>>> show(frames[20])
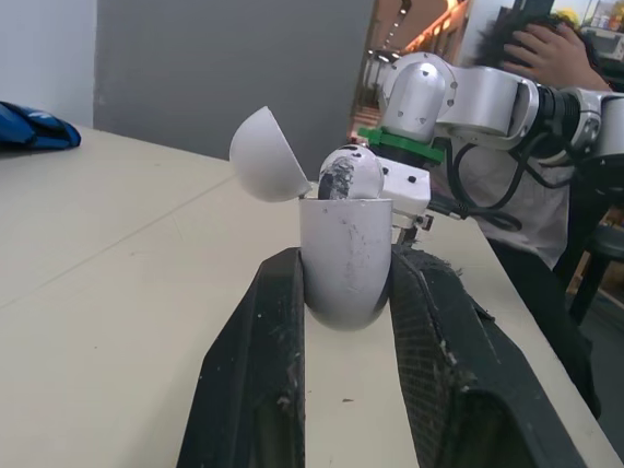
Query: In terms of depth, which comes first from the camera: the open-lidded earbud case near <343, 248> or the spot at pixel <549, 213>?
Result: the open-lidded earbud case near <343, 248>
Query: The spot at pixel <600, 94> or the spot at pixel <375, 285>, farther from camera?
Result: the spot at pixel <600, 94>
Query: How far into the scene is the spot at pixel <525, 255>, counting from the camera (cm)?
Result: approx. 95 centimeters
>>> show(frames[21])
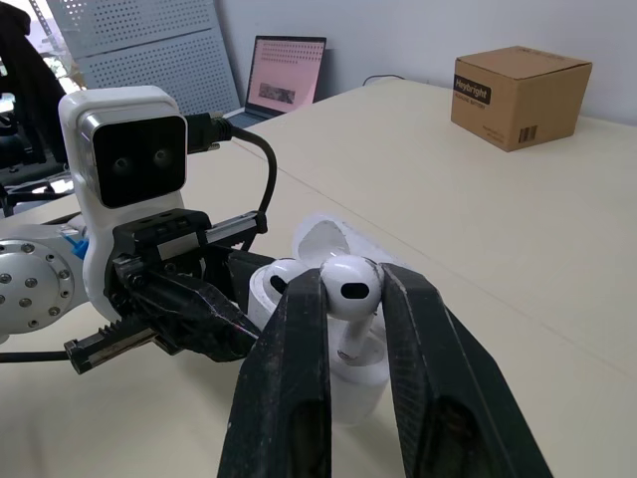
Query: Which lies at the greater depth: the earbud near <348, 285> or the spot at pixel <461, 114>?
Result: the spot at pixel <461, 114>
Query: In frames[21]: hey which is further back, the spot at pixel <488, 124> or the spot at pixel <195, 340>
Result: the spot at pixel <488, 124>
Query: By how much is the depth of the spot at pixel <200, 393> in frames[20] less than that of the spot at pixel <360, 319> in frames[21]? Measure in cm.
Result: 3 centimeters
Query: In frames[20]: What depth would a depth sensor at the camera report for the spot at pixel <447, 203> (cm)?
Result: approx. 34 centimeters
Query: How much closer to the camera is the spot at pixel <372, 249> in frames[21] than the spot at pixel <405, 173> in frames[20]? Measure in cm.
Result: 19 centimeters
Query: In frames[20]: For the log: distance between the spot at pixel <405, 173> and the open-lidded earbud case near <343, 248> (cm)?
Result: approx. 25 centimeters
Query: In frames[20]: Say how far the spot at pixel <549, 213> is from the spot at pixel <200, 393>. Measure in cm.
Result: approx. 103 centimeters
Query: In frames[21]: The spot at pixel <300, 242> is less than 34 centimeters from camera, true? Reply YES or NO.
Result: YES
